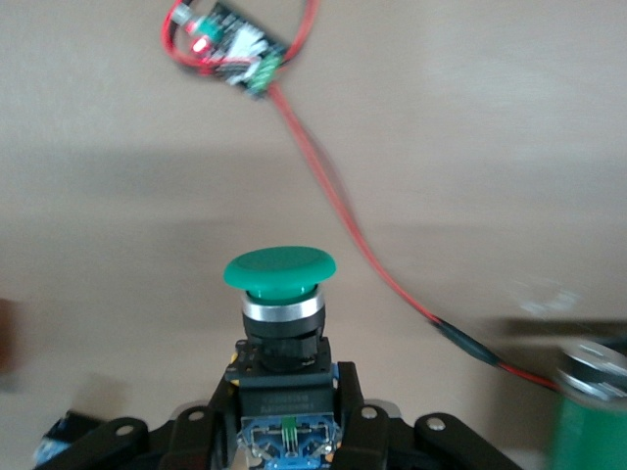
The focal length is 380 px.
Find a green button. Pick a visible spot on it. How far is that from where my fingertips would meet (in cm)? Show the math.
Where the fingertips would meet: at (292, 382), depth ≈ 16.4 cm
Green button: at (277, 274), depth ≈ 12.8 cm
Forward = object depth - fingertip depth = 12.8 - 16.4 = -3.6 cm
Right of the fingertips ≈ -0.3 cm
Down from the fingertips ≈ -5.0 cm
Straight-line distance = √(forward² + right² + down²) = √((-3.6)² + (-0.3)² + (-5.0)²) = 6.2 cm
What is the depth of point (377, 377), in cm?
28.4
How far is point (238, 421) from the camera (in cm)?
14.2
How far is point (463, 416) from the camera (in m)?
0.291
